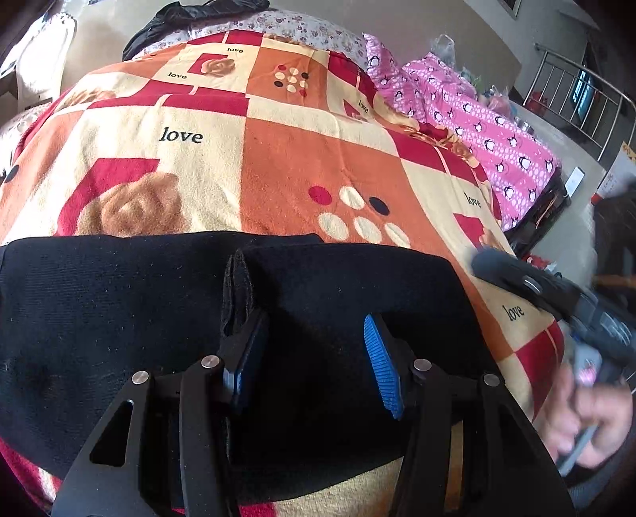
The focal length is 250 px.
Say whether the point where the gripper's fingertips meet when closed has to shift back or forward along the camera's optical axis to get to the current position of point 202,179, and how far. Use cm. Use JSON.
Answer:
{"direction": "forward", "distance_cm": 8.1}

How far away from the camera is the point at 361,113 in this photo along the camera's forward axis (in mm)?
783

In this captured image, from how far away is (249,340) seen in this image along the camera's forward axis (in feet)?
0.291

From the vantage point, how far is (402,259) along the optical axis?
0.508 feet

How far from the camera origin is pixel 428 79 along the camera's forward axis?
0.958 m

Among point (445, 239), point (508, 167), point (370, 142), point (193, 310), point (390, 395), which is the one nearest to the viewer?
point (390, 395)

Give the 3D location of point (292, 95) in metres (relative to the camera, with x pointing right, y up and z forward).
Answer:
(-0.062, 0.459, 0.572)

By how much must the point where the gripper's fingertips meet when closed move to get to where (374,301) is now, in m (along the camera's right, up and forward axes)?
(0.033, 0.011, 0.001)

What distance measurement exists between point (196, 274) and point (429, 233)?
0.276 m

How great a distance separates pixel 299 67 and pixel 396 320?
0.833 metres

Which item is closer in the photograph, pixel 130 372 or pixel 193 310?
pixel 130 372

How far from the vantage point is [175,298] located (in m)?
0.109

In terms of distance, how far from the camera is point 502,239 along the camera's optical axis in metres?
0.387

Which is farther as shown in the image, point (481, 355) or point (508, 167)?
point (508, 167)

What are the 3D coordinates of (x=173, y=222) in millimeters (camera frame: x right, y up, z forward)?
(-112, 29, 170)

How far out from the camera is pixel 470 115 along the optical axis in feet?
2.649

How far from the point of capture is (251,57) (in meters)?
0.562

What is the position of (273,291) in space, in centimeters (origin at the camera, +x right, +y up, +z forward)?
(-2.1, -1.6, 12.1)

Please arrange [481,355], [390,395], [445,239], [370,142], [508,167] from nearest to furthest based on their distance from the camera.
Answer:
[390,395]
[481,355]
[445,239]
[370,142]
[508,167]

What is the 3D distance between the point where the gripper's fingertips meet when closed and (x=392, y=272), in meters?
0.057

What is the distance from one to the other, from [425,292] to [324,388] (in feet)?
0.288

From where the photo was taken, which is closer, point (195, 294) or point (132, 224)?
point (195, 294)

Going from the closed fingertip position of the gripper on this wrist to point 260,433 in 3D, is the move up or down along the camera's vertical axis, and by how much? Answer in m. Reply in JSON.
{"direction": "down", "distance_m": 0.038}

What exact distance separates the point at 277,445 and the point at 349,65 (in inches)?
42.60

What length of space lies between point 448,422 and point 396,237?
0.747ft

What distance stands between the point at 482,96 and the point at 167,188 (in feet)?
5.250

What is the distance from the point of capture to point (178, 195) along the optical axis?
18.9 cm
